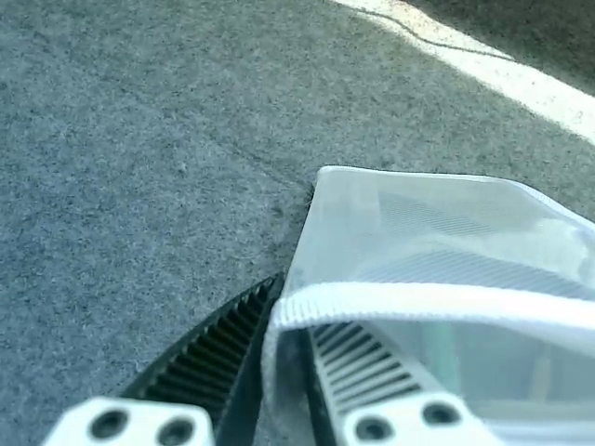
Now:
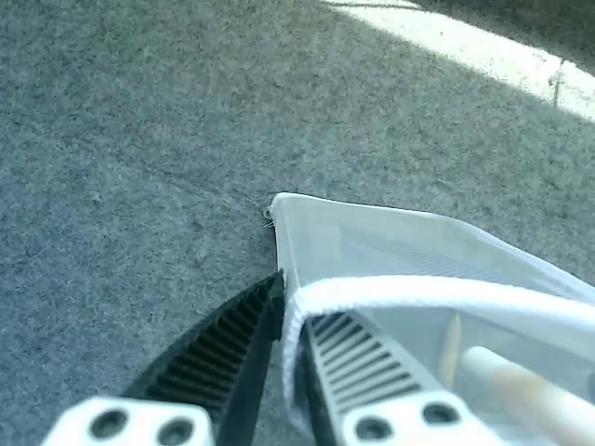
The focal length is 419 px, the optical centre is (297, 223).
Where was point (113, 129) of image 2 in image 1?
[212, 110]
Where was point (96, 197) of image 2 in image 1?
[182, 167]
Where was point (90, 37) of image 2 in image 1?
[208, 33]
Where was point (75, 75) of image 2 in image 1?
[188, 60]
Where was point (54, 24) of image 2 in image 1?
[179, 17]
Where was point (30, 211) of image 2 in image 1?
[114, 168]
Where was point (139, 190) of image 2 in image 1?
[226, 168]
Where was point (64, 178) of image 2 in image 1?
[155, 145]
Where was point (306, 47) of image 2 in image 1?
[405, 73]
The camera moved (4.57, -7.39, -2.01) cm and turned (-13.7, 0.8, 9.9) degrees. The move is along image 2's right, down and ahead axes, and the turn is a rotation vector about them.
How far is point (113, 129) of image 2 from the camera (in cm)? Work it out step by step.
Same point in image 1: (212, 110)
Lens distortion: small
Corrected for the turn = (212, 110) rotated by (13.7, -0.8, -9.9) degrees = (168, 12)
Shift in y = 12 - 129 = -117 px
Pixels from centre = 12 - 223 = -211 px
Depth = (focal length * move down - pixels from centre * move ahead) / shift = (419 * (-7.39) - (-211) * (-2.01)) / (-117) = (-3096.41 - 424.11) / (-117) = -3520.52 / (-117) = 30.1 cm
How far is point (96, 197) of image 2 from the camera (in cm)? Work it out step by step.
Same point in image 1: (182, 167)
Lens distortion: small
Corrected for the turn = (182, 167) rotated by (13.7, -0.8, -9.9) degrees = (151, 83)
Shift in y = 83 - 197 = -114 px
Pixels from centre = 83 - 223 = -140 px
Depth = (focal length * move down - pixels from centre * move ahead) / shift = (419 * (-7.39) - (-140) * (-2.01)) / (-114) = (-3096.41 - 281.4) / (-114) = -3377.81 / (-114) = 29.6 cm
